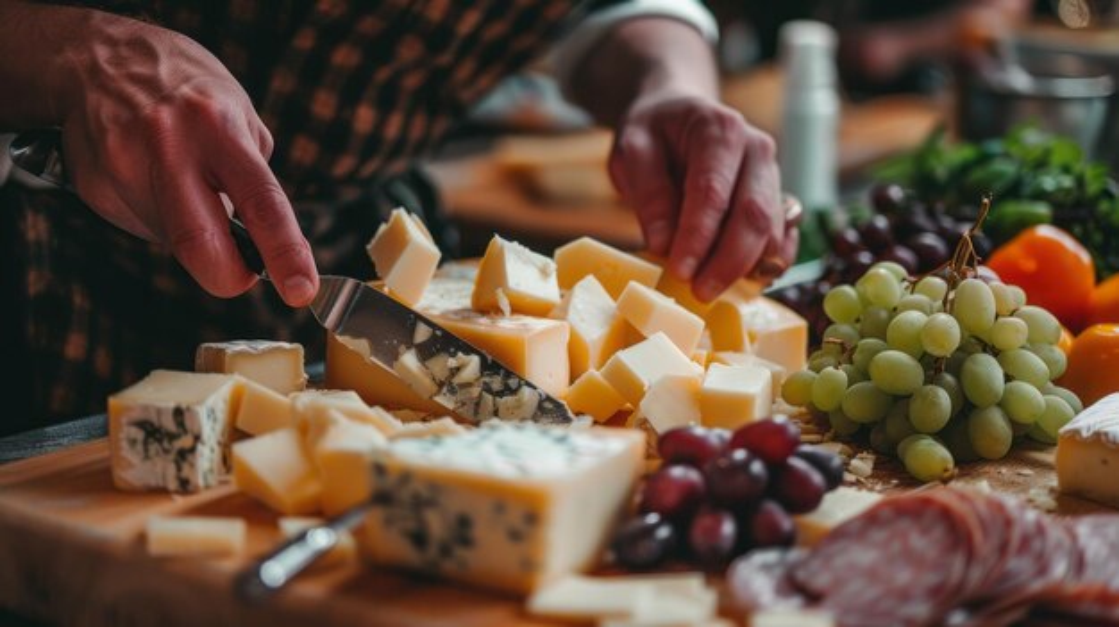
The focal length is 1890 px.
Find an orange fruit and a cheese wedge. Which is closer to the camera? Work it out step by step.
Orange fruit: pixel (1050, 272), depth ~ 109.4 cm
Cheese wedge: pixel (501, 501), depth ~ 76.2 cm
Comparison: 76.2 < 109.4
Closer to the camera: cheese wedge
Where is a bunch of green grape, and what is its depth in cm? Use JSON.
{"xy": [935, 368], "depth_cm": 95.0}
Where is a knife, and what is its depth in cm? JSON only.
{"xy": [369, 327], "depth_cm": 95.0}
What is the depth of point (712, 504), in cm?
81.1
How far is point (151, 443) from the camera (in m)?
0.862
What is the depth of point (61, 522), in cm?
82.5
